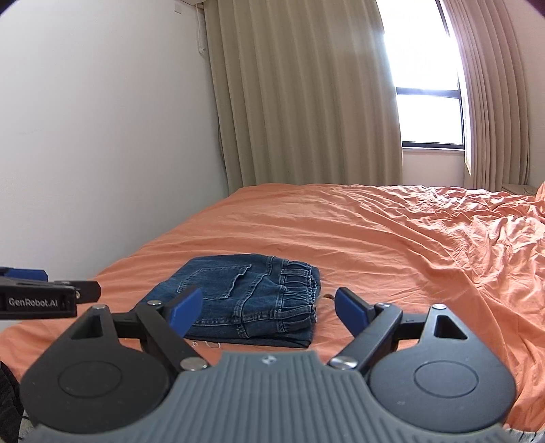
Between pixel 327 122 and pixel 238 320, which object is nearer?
pixel 238 320

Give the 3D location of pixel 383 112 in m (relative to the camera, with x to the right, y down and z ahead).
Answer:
(0.803, -0.816, 1.547)

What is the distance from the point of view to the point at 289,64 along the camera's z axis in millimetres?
1650

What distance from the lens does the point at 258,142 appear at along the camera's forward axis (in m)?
1.984

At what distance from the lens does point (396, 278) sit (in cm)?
50.1

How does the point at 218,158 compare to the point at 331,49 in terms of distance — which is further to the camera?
the point at 218,158

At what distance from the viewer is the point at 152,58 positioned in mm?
1252

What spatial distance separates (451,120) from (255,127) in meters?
1.661

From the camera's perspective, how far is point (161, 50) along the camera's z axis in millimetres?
1313

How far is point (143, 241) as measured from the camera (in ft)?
4.329

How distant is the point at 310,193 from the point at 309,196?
0.197ft

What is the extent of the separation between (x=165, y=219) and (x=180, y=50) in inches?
49.83

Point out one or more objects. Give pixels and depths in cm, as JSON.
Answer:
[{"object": "gathered elastic waistband", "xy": [300, 290], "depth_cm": 43.6}]

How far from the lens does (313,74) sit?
162.3 centimetres

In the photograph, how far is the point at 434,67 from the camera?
1445mm

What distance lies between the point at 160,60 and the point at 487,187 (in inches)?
99.42

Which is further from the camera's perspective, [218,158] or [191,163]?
[218,158]

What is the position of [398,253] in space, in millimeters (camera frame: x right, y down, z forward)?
(331, 64, 601)
